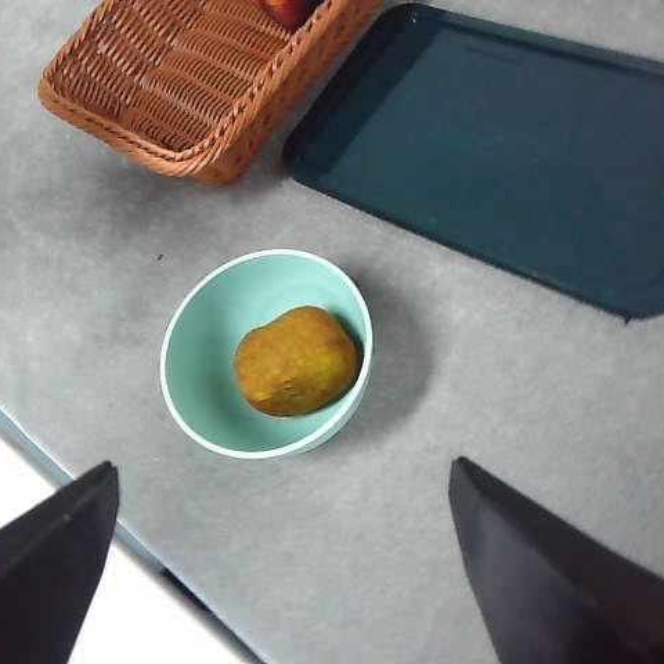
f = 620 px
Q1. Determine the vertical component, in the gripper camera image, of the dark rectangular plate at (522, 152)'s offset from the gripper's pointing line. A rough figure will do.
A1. 34 mm up

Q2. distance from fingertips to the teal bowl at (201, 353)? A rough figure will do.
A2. 253 mm

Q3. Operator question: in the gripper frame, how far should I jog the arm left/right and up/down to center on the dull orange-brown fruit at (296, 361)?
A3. 7 mm to the right; 65 mm down

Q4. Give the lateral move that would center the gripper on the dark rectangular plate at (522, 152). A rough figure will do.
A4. 147 mm to the right

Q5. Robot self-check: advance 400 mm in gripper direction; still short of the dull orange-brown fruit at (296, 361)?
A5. No

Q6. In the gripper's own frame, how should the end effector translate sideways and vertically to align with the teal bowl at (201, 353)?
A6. 49 mm to the left; 75 mm down

